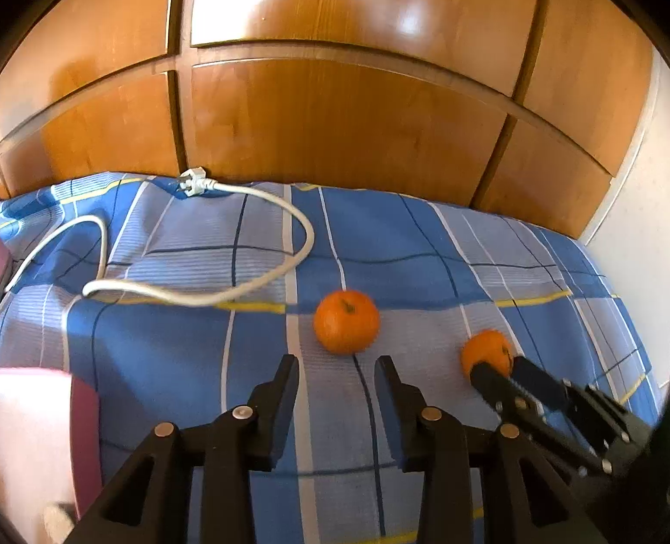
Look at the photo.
Of the two, the blue checked bedspread near 165,346 and the spot at pixel 169,152, the one nearest the camera is the blue checked bedspread near 165,346.
In the real scene, the spot at pixel 509,203 and the blue checked bedspread near 165,346 are separated by 463 millimetres, point to point.
The camera's distance to the spot at pixel 388,194 comes out to 286 millimetres.
